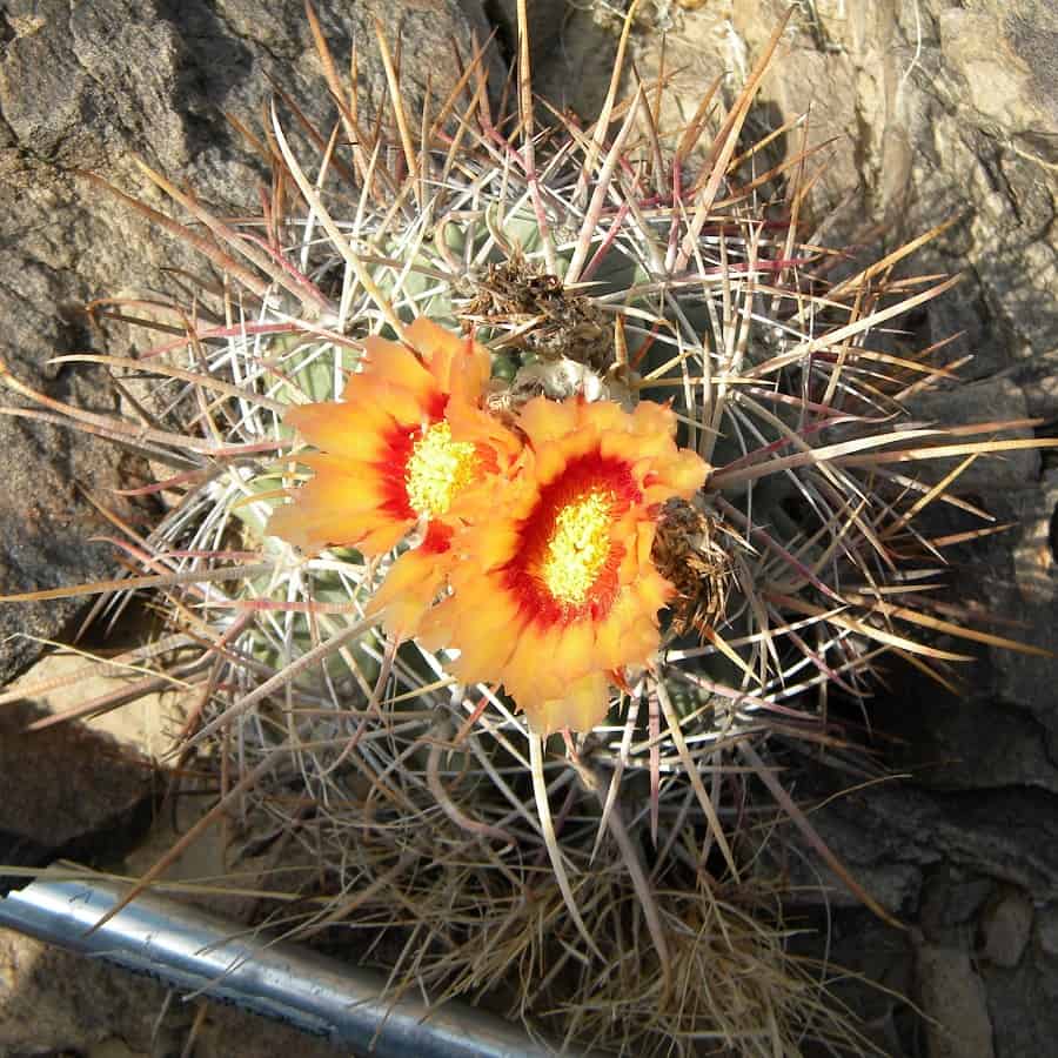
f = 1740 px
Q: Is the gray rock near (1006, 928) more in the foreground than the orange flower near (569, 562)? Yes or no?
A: no
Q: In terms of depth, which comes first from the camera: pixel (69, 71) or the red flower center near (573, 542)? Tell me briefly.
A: The red flower center near (573, 542), I think.
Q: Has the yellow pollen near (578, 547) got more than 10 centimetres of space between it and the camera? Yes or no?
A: yes
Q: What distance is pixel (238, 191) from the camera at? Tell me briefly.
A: 49.0 centimetres or so.
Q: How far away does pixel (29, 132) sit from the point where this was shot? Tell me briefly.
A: About 47.1 centimetres.
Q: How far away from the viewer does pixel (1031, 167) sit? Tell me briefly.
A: Maybe 52.1 centimetres.
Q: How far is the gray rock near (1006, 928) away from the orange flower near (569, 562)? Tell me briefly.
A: approx 23.5 centimetres
